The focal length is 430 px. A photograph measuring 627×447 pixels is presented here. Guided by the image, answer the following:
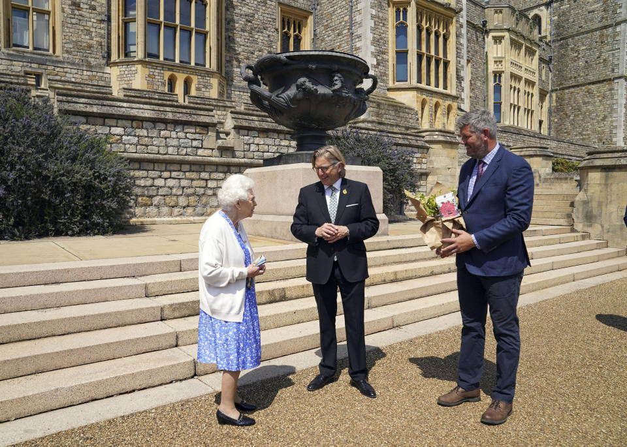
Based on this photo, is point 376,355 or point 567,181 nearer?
point 376,355

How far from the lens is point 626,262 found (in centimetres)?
828

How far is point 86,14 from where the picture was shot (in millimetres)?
15383

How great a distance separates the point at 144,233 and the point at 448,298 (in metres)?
4.88

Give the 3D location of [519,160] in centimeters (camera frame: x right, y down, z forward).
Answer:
(127, -39, 262)

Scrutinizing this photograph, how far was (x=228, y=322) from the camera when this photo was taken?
2.43m

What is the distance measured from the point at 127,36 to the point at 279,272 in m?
14.7

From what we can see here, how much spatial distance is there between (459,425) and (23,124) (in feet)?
23.5

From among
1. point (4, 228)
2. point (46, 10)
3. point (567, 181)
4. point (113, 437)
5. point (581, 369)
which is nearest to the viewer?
point (113, 437)

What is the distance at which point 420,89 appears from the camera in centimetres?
2017

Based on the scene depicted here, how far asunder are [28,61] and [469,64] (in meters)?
24.3

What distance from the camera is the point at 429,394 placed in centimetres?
291

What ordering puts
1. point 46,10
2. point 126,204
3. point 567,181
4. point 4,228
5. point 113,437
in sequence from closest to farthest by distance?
point 113,437, point 4,228, point 126,204, point 567,181, point 46,10

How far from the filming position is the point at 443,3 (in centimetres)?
2073

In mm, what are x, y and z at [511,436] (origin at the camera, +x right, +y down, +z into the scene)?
(1103, 1189, 2369)

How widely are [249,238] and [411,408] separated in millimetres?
4168

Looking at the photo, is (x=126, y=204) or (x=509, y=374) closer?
(x=509, y=374)

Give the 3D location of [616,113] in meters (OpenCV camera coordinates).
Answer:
(21.75, -7.88, 30.58)

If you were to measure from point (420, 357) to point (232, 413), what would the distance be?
5.86ft

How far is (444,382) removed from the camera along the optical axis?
122 inches

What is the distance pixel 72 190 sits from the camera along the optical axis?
6508mm

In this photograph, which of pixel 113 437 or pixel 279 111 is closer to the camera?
pixel 113 437

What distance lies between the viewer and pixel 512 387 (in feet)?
8.50
